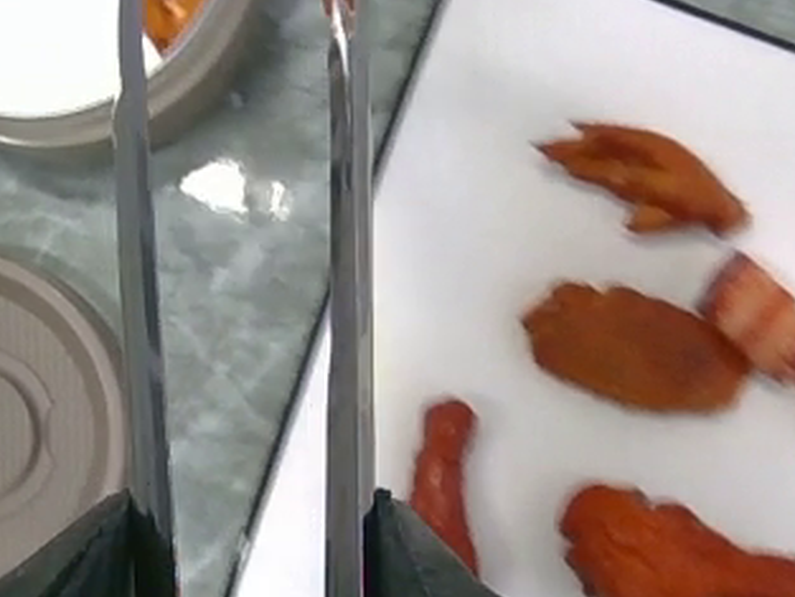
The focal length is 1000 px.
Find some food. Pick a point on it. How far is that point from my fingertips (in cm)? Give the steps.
Where the fingertips would meet: at (252, 522), depth: about 14.9 cm
Food: at (628, 346), depth: about 28.5 cm
Ahead = object depth - fingertip depth = 28.5 - 14.9 = 13.6 cm
Right of the fingertips: about 10.3 cm
Down from the fingertips: about -3.3 cm
Distance = sqrt(ahead^2 + right^2 + down^2) = sqrt(13.6^2 + 10.3^2 + (-3.3)^2) = 17.4 cm
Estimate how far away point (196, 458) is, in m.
0.32
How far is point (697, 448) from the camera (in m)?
0.30
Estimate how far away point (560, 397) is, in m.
0.30
